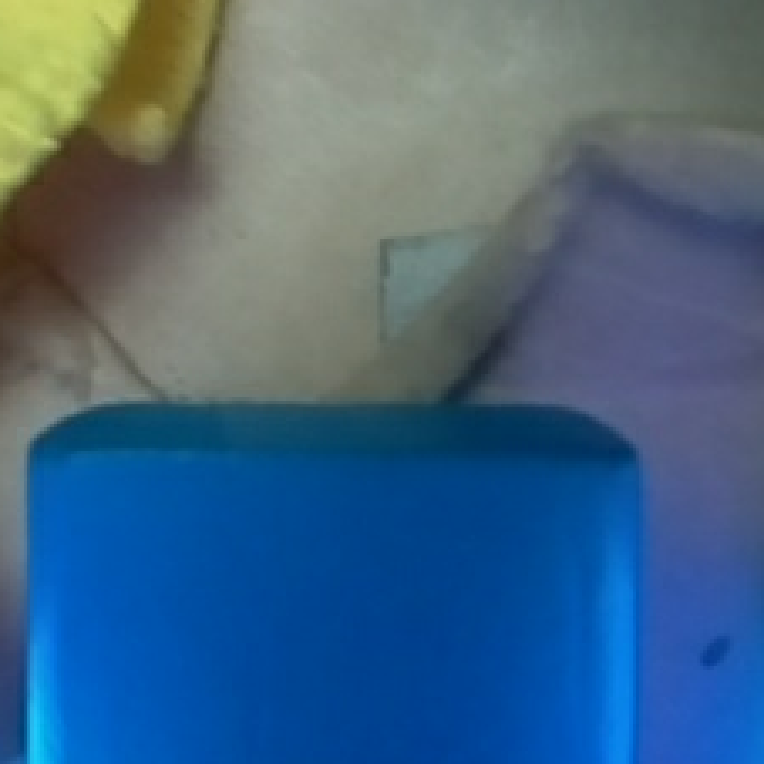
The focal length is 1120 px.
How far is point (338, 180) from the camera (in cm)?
7.9
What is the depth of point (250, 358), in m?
0.080
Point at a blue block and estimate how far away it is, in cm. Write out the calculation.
Location: (338, 634)
Edge pixels: (31, 740), (631, 740)
Span in the image = 631 - 31 = 600 px
Actual span ≈ 3.1 cm
Distance = focal length * actual span / span in the image = 1120 * 3.1 / 600 = 5.8 cm
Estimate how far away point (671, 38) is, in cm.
7.6
